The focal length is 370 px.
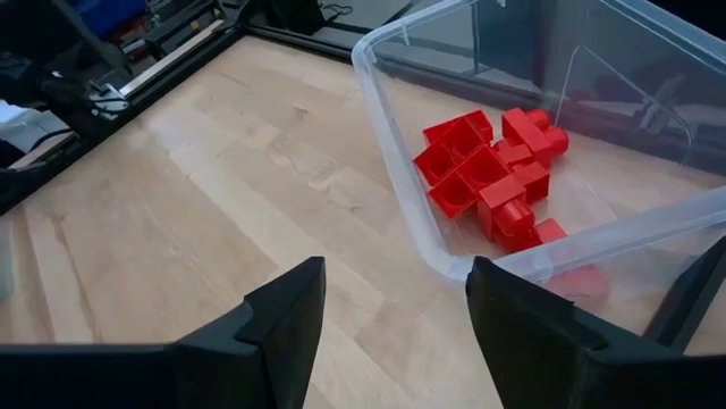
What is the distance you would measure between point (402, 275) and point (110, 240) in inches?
16.69

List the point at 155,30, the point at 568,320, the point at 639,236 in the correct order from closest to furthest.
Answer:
1. the point at 568,320
2. the point at 639,236
3. the point at 155,30

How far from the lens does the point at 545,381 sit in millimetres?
68

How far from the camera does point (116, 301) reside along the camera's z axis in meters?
0.430

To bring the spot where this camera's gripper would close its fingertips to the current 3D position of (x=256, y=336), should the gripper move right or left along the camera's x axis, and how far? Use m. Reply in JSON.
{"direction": "left", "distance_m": 0.028}

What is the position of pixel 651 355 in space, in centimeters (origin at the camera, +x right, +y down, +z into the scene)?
(4.5, 2.3, 5.6)

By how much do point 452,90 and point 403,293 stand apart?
10.62 inches

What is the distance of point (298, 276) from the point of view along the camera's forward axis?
0.286ft

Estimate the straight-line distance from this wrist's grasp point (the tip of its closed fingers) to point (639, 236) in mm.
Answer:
109

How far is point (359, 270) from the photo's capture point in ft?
1.158

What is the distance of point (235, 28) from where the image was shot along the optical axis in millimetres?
794

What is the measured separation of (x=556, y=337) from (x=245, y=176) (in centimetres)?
48.0

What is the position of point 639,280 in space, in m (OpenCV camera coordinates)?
(0.201, 0.054, 0.265)

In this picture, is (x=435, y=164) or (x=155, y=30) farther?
(x=155, y=30)

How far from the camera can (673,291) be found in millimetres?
248

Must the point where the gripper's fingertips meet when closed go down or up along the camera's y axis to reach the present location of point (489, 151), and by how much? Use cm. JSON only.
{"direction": "up", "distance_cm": 6.2}

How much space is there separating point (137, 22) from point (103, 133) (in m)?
3.517

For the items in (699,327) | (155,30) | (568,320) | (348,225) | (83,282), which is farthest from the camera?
(155,30)

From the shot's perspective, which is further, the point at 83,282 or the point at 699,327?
the point at 83,282

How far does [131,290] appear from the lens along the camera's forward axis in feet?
1.425

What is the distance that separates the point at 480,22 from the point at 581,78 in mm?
99

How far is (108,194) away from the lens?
58.2cm

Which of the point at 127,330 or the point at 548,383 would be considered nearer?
the point at 548,383

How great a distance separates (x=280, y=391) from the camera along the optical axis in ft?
0.215

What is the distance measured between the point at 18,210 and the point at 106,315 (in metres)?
0.396

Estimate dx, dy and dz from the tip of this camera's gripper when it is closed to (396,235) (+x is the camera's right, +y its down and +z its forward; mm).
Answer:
(21, 10, 255)

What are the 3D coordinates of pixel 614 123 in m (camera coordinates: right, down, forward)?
(0.211, -0.070, 0.306)
